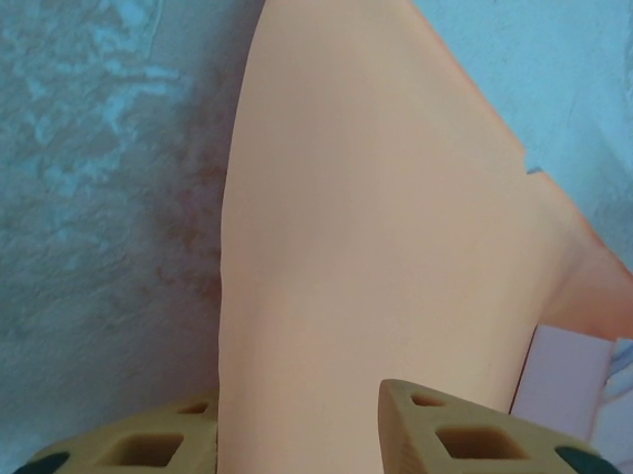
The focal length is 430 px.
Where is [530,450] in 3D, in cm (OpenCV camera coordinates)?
(3.1, 3.1, 6.3)

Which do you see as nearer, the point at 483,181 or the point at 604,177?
the point at 483,181

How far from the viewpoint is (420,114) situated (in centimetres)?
16.5

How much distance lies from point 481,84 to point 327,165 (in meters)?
0.09

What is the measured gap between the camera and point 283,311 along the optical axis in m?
0.14

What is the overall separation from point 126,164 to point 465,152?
0.14 m

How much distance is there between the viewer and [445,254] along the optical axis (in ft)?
0.60

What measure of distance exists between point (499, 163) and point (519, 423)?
0.503 feet

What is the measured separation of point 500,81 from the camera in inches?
7.68

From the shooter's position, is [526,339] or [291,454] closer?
[291,454]

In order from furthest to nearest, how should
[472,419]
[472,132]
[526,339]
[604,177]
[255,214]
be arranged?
[604,177] > [526,339] > [472,132] > [255,214] > [472,419]

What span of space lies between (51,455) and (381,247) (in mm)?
120

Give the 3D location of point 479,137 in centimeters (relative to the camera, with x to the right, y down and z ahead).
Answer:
(7.1, -4.3, 19.0)

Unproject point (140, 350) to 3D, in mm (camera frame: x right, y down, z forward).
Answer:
(-46, 29, 109)

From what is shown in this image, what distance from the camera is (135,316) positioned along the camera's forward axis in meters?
0.11

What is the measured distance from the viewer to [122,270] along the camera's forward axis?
0.10m

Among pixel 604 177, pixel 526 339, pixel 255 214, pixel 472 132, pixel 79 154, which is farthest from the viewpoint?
pixel 604 177

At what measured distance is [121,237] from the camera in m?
0.10

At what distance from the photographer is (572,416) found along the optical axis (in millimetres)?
204

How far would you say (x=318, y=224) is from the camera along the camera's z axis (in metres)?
0.14

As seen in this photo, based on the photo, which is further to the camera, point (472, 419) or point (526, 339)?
point (526, 339)

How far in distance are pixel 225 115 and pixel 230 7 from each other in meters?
0.03

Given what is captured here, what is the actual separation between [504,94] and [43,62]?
182 millimetres
